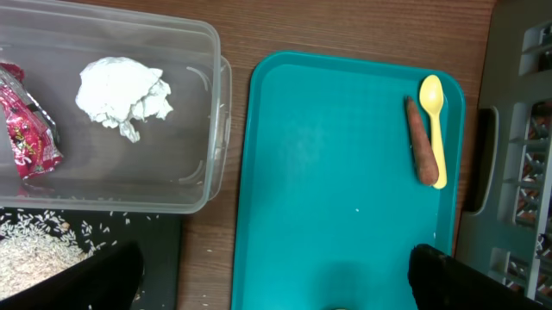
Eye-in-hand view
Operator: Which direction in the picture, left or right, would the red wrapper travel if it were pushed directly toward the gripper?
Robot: right
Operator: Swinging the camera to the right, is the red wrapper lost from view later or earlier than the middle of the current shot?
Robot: earlier
